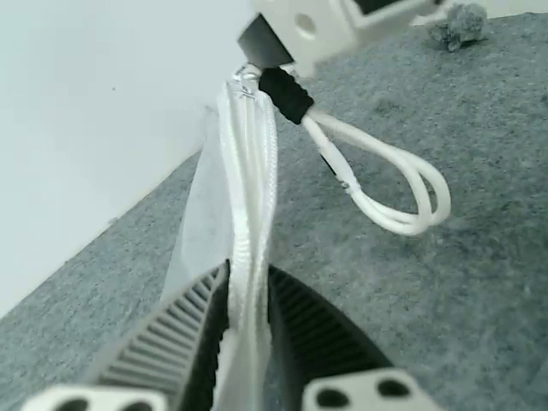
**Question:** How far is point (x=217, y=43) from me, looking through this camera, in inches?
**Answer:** 18.3 in.

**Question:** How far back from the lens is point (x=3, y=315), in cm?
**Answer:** 39.0 cm.

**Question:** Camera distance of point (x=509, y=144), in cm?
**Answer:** 28.4 cm.

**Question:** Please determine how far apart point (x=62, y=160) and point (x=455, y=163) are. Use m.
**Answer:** 0.368 m.

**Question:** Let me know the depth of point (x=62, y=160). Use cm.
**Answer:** 39.6 cm.

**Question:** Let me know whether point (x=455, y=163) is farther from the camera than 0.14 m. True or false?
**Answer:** True.

